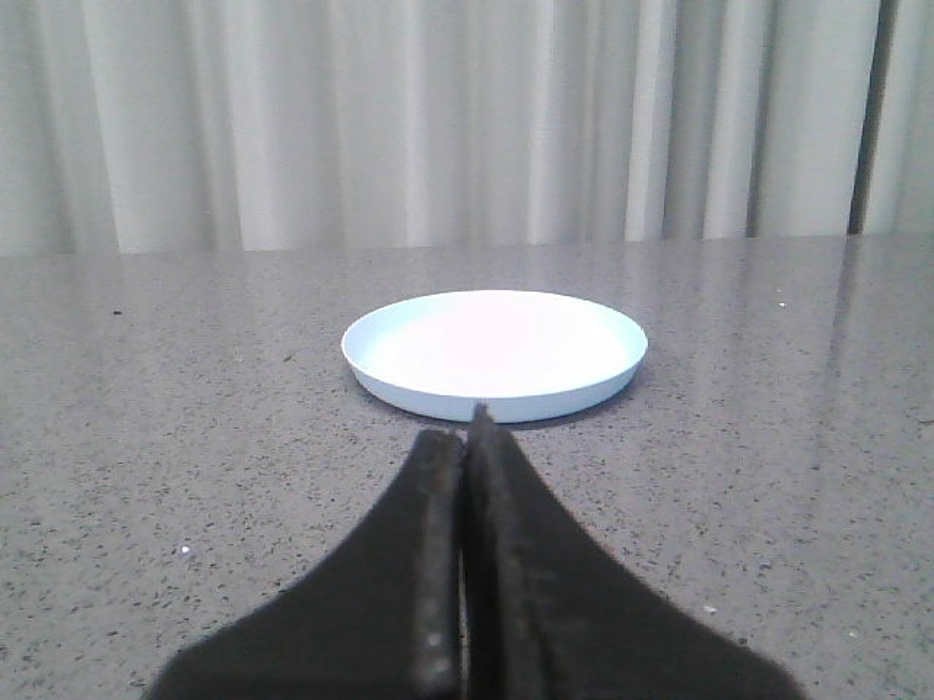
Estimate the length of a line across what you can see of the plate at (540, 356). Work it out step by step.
Actual span ≈ 17.5 cm
Opposite edges: (345, 356), (642, 356)
Apparent span = 642 − 345 = 297 px
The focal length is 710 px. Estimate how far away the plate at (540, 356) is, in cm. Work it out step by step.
Distance from the camera = focal length × actual span / apparent span = 710 × 17.5 / 297 = 41.8 cm
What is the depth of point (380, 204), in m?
0.765
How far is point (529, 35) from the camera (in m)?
0.717
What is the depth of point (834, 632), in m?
0.231
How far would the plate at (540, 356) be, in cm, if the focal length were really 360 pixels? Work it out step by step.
Distance from the camera = focal length × actual span / apparent span = 360 × 17.5 / 297 = 21.2 cm
